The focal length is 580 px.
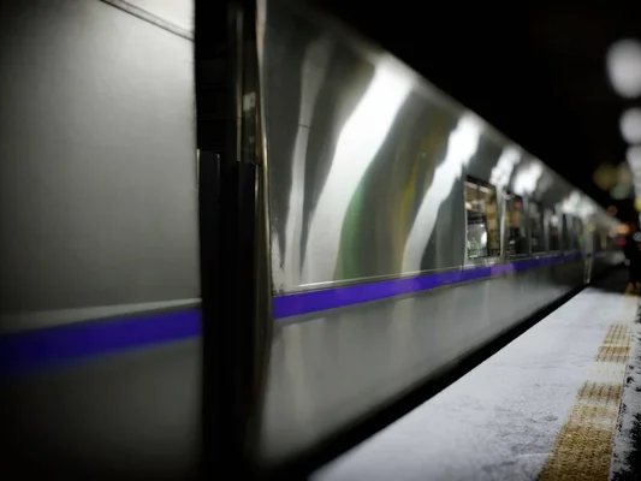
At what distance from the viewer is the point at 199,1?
3353 millimetres

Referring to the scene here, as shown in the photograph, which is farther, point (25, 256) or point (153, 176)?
point (153, 176)

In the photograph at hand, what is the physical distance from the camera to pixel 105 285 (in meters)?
2.39

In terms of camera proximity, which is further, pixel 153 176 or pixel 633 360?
pixel 633 360

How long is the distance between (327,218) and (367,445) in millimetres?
1495

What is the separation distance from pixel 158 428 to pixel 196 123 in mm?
1528

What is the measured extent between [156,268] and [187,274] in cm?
20

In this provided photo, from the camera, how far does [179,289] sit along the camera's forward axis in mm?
2766

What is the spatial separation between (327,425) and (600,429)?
190 cm

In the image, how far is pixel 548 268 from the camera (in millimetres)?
11364

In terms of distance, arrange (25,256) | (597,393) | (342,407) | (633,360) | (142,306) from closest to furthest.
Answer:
(25,256), (142,306), (342,407), (597,393), (633,360)

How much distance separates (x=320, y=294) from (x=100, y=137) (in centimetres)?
168

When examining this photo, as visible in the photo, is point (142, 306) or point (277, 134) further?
point (277, 134)

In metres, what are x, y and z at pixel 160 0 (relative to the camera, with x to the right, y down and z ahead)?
(-0.75, -1.13, 2.72)

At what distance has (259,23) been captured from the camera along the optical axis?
309cm

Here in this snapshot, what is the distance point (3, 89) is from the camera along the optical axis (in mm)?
2056

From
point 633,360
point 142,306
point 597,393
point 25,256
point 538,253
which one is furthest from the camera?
point 538,253

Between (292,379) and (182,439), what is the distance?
0.79 meters

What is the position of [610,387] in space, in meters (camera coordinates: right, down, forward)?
(2.57, 1.31, 5.05)

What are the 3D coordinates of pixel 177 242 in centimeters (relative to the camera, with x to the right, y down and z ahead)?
(-68, 1, 277)

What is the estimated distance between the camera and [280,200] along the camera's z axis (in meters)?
3.26

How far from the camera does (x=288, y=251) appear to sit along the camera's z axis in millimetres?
3327

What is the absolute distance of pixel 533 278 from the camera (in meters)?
9.90
